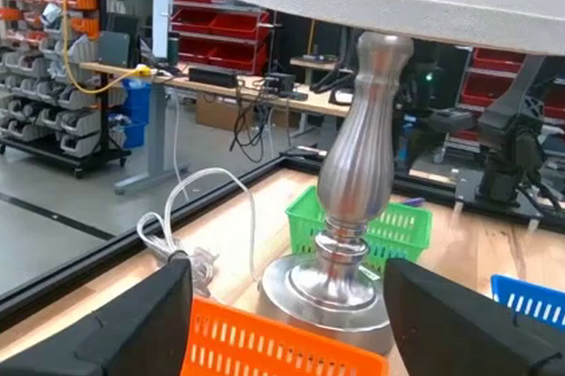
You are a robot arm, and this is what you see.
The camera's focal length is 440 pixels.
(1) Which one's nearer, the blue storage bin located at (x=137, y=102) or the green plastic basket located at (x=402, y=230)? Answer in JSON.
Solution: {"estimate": "green plastic basket"}
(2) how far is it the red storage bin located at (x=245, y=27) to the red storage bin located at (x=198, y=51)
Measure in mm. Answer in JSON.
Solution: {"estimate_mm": 607}
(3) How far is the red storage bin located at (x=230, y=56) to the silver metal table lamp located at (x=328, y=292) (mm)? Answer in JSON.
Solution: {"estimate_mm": 4898}
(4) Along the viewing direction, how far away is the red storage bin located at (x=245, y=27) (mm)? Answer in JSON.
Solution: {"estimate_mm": 4726}
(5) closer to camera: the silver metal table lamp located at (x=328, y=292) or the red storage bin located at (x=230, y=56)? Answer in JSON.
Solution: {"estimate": "silver metal table lamp"}
